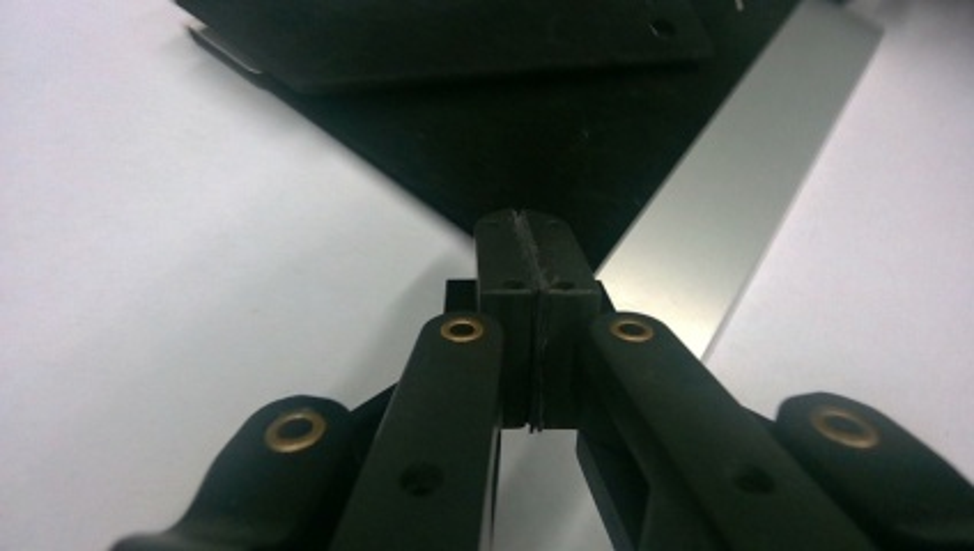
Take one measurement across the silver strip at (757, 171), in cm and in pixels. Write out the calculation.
True span ≈ 3.2 cm
Edges: (700, 135), (795, 196)
Span in pixels = √((795 − 700)² + (196 − 135)²) = 113 px
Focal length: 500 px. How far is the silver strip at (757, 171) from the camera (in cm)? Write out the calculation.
Distance = focal length × true span ÷ span in pixels = 500 × 3.2 ÷ 113 = 14.2 cm
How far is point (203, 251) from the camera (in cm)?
11.2
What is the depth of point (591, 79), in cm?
13.5
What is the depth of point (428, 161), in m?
0.115
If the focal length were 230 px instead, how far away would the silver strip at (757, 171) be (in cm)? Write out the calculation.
Distance = focal length × true span ÷ span in pixels = 230 × 3.2 ÷ 113 = 6.5 cm
